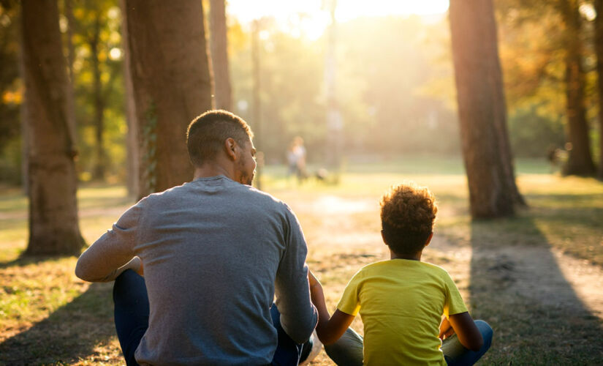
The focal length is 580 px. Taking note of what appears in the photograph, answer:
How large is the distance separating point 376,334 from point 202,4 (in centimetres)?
359

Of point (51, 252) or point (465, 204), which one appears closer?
point (51, 252)

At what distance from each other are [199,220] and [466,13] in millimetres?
9764

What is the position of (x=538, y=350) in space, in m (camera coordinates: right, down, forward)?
(1.71, 1.21, 4.19)

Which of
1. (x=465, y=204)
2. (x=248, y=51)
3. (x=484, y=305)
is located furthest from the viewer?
(x=248, y=51)

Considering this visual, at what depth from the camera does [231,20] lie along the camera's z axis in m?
16.2

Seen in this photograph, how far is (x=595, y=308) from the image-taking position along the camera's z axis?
5281 millimetres

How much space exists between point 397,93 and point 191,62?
2258 inches

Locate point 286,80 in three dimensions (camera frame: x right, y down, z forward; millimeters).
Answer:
(-1387, -9742, 54969)

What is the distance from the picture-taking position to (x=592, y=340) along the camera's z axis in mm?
4348

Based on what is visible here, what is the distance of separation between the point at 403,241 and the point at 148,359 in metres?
1.23

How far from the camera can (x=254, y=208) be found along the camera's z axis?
7.52ft

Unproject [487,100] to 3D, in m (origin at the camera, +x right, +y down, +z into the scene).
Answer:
(3.48, -1.53, 10.81)

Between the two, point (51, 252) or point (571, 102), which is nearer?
point (51, 252)

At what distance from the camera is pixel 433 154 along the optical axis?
57.7 m

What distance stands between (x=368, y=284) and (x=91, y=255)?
48.8 inches

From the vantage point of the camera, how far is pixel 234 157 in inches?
99.3

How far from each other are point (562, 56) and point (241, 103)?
818 inches

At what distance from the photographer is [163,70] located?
488 centimetres

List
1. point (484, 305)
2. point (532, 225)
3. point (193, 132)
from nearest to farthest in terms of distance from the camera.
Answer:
point (193, 132)
point (484, 305)
point (532, 225)

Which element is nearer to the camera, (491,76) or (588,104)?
(491,76)

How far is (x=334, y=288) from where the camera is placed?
6.21 m

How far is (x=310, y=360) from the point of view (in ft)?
10.2
